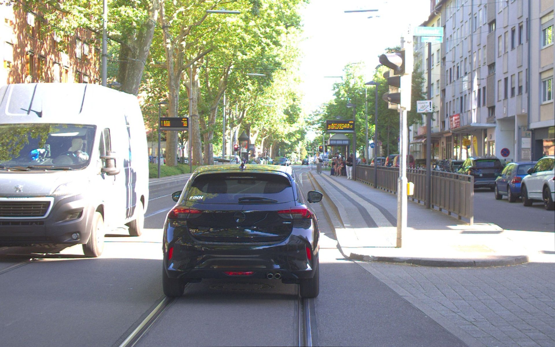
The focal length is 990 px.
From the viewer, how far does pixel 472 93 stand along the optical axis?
250ft

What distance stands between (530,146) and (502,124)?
21.4ft

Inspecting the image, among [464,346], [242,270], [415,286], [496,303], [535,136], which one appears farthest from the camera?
[535,136]

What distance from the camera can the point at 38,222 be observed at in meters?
14.2

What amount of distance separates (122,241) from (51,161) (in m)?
2.95

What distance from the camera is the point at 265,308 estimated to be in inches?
398

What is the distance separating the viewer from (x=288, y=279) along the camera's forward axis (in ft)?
33.2

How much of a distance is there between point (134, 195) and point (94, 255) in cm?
199

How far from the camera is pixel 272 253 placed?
9.93 metres

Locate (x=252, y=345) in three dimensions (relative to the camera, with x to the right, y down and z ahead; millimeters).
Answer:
(-191, 1431, 8130)

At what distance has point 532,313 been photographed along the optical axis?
988 cm

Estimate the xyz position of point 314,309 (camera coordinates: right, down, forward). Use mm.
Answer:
(399, 1423, 10193)

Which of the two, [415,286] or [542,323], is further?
[415,286]

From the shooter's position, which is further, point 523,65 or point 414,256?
point 523,65

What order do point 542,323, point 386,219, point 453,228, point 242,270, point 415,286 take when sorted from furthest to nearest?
point 386,219 → point 453,228 → point 415,286 → point 242,270 → point 542,323

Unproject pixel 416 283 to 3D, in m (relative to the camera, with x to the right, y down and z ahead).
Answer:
(1.72, 1.37, 12.02)

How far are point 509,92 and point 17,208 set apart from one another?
51.6 meters

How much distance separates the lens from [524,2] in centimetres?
5747

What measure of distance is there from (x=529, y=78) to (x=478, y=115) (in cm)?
1703

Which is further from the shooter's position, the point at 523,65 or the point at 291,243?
the point at 523,65

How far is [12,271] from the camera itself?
13186 millimetres

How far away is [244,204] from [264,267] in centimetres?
66

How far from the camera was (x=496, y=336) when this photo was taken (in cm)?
864
